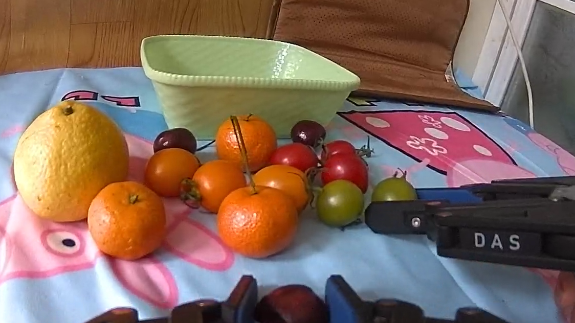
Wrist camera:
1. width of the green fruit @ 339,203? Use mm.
It's about 27 mm across.
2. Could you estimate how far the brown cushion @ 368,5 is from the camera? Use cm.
Approximately 53.9 cm.
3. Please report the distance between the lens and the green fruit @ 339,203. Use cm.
Roughly 21.3 cm.
